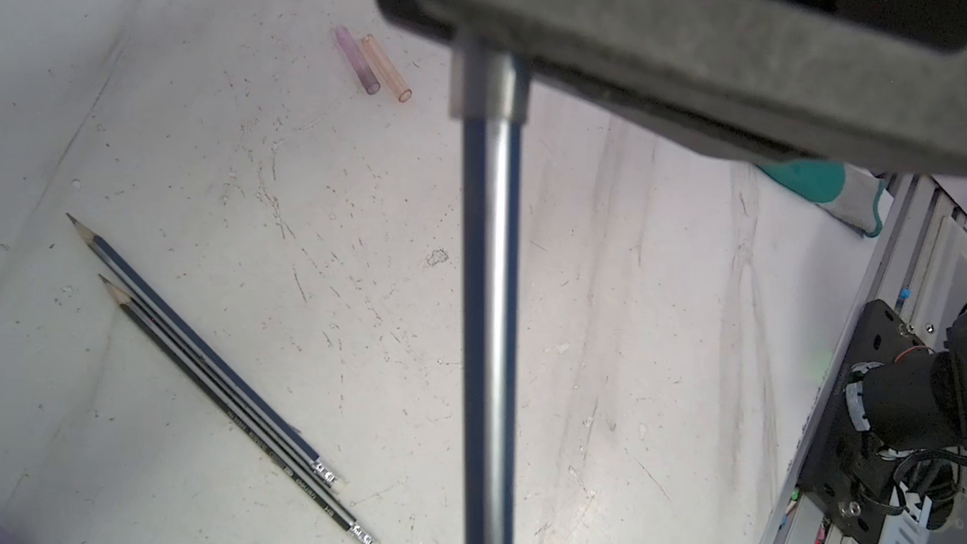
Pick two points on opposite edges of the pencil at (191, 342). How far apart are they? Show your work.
Real size: about 18.2 cm
Edges: (72, 223), (340, 491)
Size in the image = sqrt((340 - 72)^2 + (491 - 223)^2) = 379 px
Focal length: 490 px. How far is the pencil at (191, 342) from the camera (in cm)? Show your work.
Distance from the camera = focal length * real size / size in the image = 490 * 18.2 / 379 = 23.5 cm
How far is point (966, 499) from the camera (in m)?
0.414
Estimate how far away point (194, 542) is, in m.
0.224
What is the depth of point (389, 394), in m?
0.273
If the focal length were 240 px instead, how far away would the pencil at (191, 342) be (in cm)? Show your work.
Distance from the camera = focal length * real size / size in the image = 240 * 18.2 / 379 = 11.5 cm
